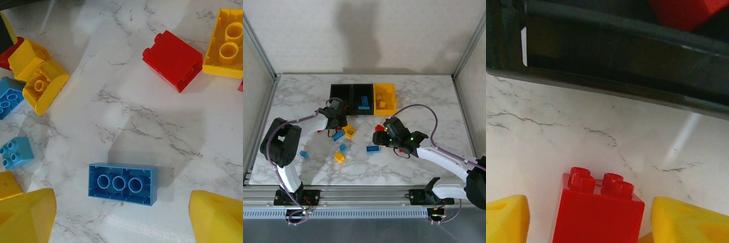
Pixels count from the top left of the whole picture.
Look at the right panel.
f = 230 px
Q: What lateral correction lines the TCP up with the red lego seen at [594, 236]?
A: 0.2 cm right
